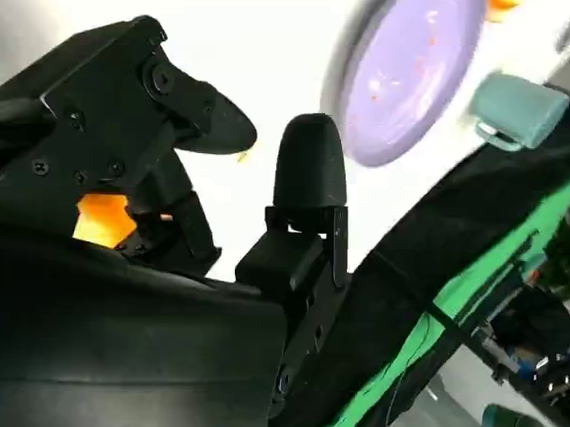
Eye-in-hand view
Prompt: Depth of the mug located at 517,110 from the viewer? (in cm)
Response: 50.4 cm.

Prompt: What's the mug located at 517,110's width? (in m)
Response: 0.120 m.

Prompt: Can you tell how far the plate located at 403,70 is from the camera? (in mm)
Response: 377 mm.

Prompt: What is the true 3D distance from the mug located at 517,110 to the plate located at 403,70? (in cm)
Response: 22.6 cm.

